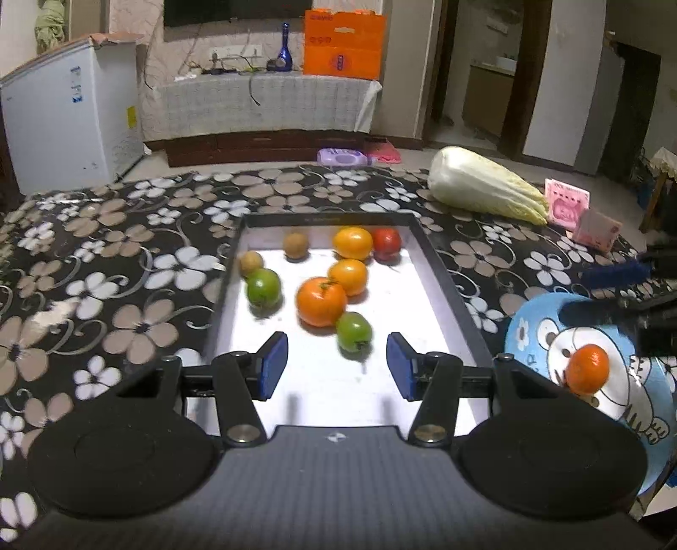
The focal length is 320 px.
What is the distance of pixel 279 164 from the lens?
1689 millimetres

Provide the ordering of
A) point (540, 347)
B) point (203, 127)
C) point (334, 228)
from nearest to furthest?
1. point (540, 347)
2. point (334, 228)
3. point (203, 127)

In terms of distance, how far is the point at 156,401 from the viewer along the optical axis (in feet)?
0.212

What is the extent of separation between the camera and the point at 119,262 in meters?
0.286

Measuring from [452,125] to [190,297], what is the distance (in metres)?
3.594

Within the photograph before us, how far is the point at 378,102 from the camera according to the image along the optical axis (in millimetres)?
1917

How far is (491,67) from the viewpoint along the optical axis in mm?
2519

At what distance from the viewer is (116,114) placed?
131.9cm

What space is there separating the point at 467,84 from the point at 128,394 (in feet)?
12.741

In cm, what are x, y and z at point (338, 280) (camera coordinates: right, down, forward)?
(0.0, 1.2, 25.7)

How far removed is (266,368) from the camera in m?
0.107

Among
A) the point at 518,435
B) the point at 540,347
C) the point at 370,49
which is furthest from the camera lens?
the point at 370,49

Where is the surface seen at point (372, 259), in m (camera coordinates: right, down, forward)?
(0.035, -0.007, 0.318)

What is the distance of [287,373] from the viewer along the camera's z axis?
8.27 inches

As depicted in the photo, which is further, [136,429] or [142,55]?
[142,55]

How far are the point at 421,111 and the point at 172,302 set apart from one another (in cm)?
221.9

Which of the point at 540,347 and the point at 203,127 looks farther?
the point at 203,127

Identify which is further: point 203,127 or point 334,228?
point 203,127

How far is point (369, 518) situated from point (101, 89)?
6.155ft

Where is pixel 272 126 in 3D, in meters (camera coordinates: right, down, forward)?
(-0.355, -0.753, 1.574)

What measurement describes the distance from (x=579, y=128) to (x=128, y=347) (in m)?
3.522

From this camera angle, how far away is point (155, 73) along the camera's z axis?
5.032 ft

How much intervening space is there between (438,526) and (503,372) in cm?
6.2
